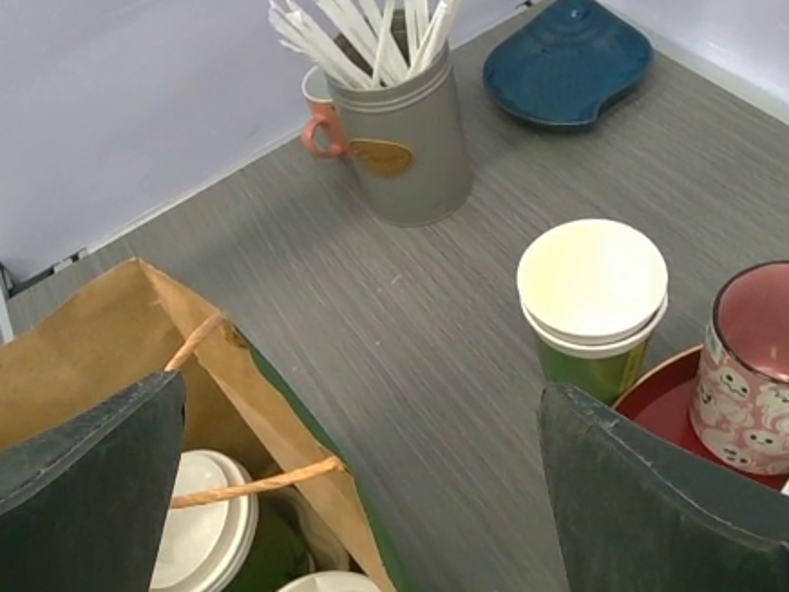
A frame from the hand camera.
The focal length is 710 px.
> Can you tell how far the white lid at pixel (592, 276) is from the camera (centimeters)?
The white lid at pixel (592, 276) sits 42.9 centimeters from the camera.
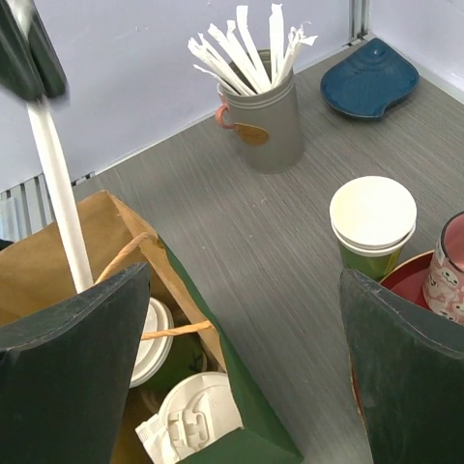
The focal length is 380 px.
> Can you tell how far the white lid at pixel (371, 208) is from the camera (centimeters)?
The white lid at pixel (371, 208) sits 39.9 centimeters from the camera.
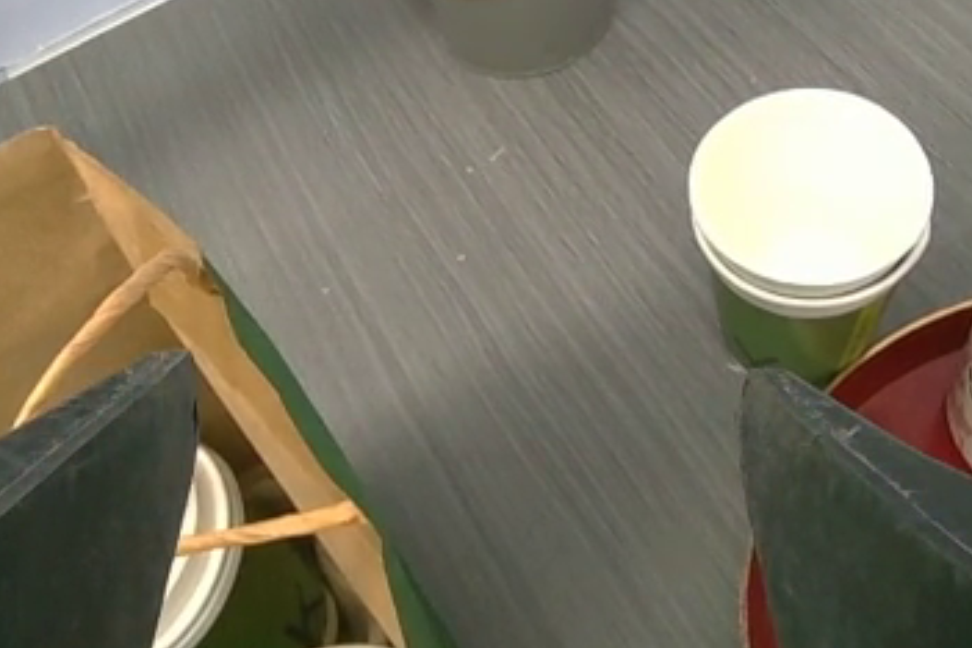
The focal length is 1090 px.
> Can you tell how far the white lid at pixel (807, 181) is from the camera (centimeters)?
The white lid at pixel (807, 181) sits 40.3 centimeters from the camera.
